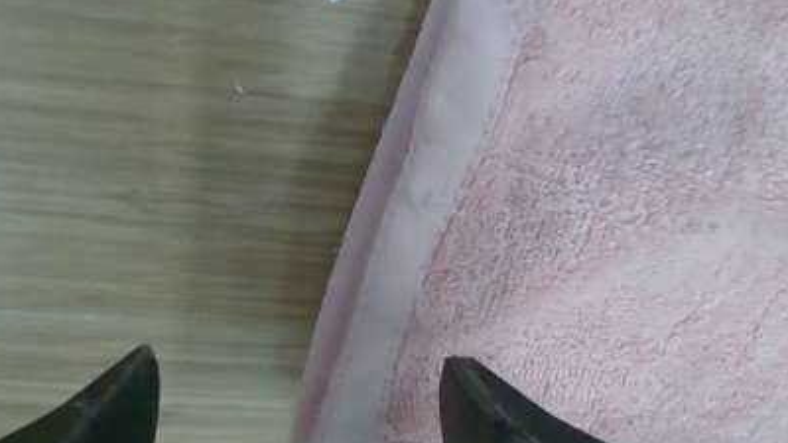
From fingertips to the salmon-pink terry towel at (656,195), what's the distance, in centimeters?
The salmon-pink terry towel at (656,195) is 9.4 centimeters away.
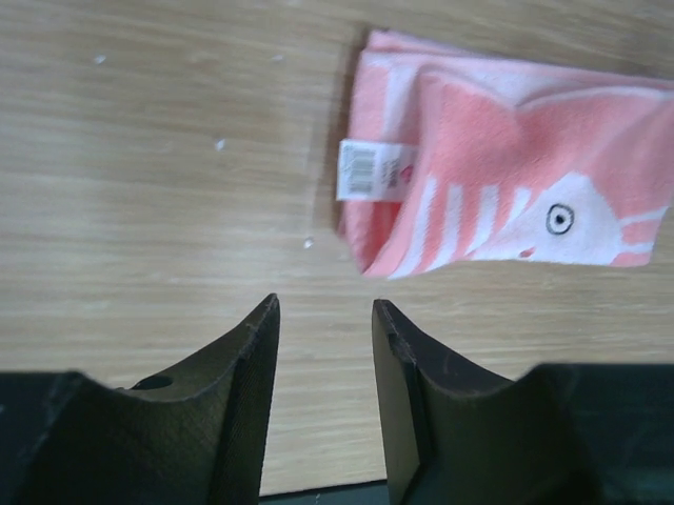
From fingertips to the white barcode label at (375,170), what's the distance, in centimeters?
The white barcode label at (375,170) is 10.1 centimeters away.
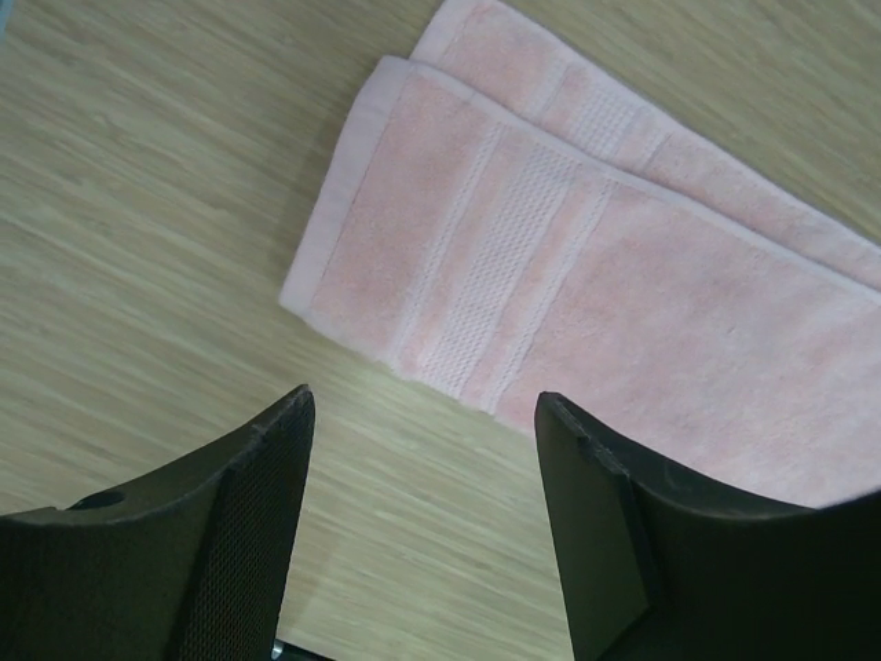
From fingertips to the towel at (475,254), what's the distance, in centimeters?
The towel at (475,254) is 16.2 centimeters away.
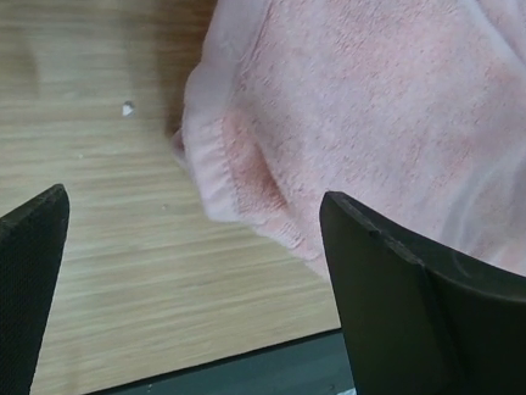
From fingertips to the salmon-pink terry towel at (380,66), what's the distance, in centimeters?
The salmon-pink terry towel at (380,66) is 10.0 centimeters away.
